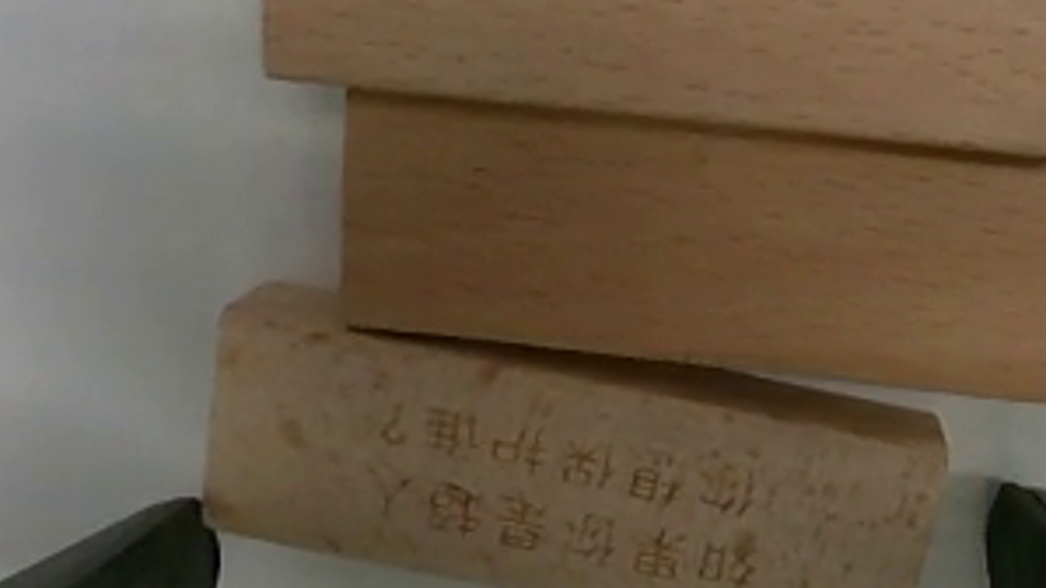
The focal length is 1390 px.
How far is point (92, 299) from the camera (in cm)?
15.5
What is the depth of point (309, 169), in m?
0.15
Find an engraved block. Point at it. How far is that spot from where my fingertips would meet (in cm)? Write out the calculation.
Where the fingertips would meet: at (598, 532), depth ≈ 14.9 cm
Engraved block: at (575, 477), depth ≈ 14.2 cm
Ahead = object depth - fingertip depth = 14.2 - 14.9 = -0.7 cm
Right of the fingertips ≈ -0.2 cm
Down from the fingertips ≈ -0.7 cm
Straight-line distance = √(ahead² + right² + down²) = √((-0.7)² + (-0.2)² + (-0.7)²) = 1.0 cm
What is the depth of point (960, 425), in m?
0.15
